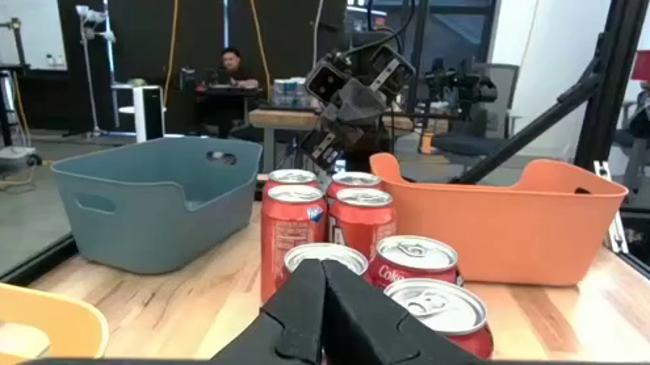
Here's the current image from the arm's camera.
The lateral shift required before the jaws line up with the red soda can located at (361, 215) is 62 millimeters to the right.
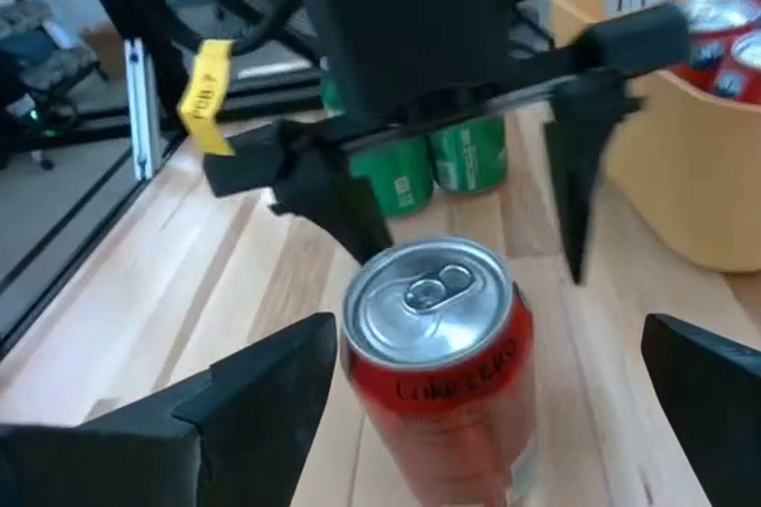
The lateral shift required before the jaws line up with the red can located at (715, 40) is 138 millimeters to the right.
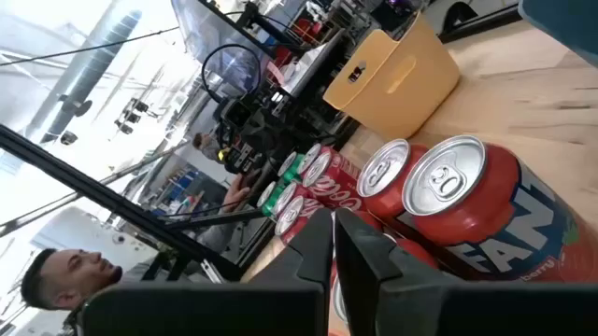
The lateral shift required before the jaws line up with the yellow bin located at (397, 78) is 126 millimeters to the right.
